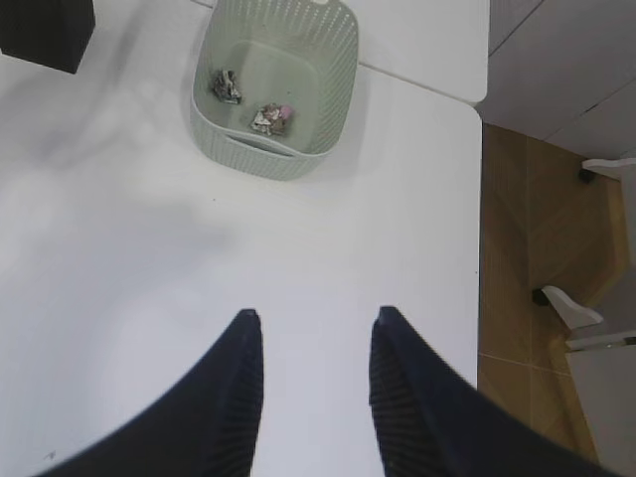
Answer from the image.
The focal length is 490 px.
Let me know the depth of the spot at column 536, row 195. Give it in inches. about 62.0 in
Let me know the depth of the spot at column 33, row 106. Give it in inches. about 19.2 in
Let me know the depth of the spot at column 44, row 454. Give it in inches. about 15.4 in
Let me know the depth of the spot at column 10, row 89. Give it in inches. about 19.2 in
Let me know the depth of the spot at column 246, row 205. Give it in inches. about 20.4 in
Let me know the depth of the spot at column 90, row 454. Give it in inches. about 2.6 in
